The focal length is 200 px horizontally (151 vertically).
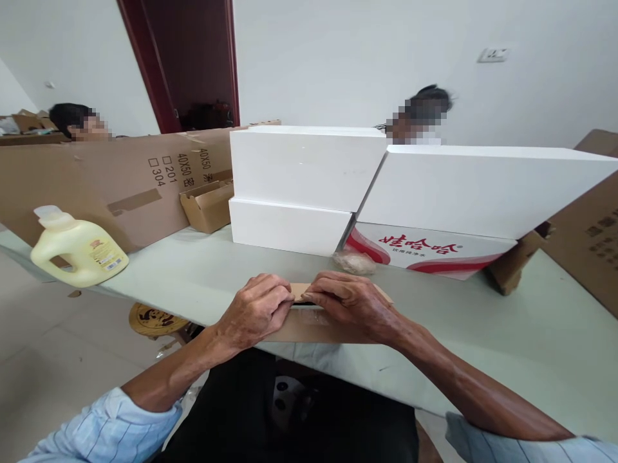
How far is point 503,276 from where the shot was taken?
66.7cm

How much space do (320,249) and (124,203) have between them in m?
0.62

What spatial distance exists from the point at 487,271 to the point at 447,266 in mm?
141

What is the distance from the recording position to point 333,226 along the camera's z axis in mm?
610

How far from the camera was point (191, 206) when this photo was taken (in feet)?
2.09

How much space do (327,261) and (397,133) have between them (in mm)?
1144

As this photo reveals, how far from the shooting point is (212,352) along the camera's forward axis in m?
0.23

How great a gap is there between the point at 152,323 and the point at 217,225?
0.52 m

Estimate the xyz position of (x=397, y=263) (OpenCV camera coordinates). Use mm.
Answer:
(257, 131, 712)

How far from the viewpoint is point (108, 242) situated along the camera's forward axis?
0.43 metres

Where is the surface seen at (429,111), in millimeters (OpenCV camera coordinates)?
(547, -751, 1145)

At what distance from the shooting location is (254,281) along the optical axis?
0.28m

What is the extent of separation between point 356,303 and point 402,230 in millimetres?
418

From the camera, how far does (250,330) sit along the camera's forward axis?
0.24 meters

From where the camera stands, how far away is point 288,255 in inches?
26.94

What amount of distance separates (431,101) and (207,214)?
4.092 feet

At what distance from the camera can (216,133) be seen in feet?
2.06

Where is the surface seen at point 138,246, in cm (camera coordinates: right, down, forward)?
(-56.1, 6.8, 55.7)
